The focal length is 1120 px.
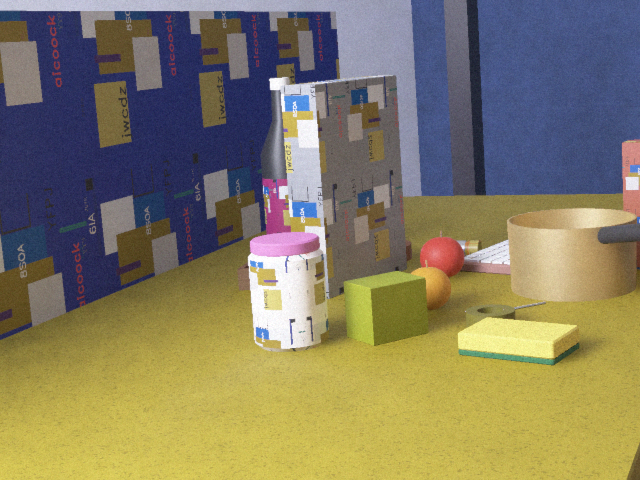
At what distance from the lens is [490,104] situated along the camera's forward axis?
4.940 metres

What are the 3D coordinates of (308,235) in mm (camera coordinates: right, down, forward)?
(-14, -5, 1312)

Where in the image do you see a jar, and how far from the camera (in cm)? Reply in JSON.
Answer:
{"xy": [288, 291], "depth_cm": 127.2}

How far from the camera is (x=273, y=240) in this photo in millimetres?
1294

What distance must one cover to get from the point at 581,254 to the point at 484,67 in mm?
3620

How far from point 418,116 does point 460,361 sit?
13.695ft

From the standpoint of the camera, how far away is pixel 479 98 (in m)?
3.369

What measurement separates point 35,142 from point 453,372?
26.82 inches

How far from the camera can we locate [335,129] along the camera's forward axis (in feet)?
5.043

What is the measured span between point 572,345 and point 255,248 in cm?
37.1

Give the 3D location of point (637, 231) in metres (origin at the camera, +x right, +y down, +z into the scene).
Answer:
(0.378, -0.010, 1.328)

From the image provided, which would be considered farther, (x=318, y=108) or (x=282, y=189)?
(x=282, y=189)

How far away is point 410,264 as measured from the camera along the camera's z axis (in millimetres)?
1743

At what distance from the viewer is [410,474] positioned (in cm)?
90.2

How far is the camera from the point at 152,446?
1009 millimetres

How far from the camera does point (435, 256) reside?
159.8cm

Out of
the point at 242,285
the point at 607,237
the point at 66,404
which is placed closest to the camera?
the point at 66,404

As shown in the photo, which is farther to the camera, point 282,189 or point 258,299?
point 282,189
